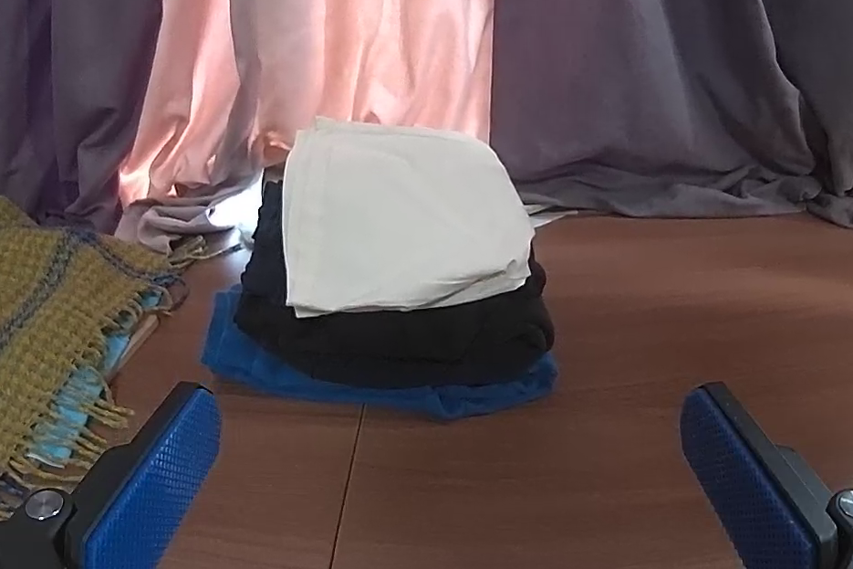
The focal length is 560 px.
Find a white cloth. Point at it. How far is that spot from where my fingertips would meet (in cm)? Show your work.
Where the fingertips would meet: at (452, 373), depth ≈ 13.1 cm
White cloth: at (402, 218), depth ≈ 45.5 cm
Ahead = object depth − fingertip depth = 45.5 − 13.1 = 32.4 cm
Right of the fingertips ≈ -4.1 cm
Down from the fingertips ≈ -4.2 cm
Distance = √(ahead² + right² + down²) = √(32.4² + (-4.1)² + (-4.2)²) = 32.9 cm
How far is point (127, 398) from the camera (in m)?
0.509
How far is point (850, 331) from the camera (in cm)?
51.6
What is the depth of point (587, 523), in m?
0.375
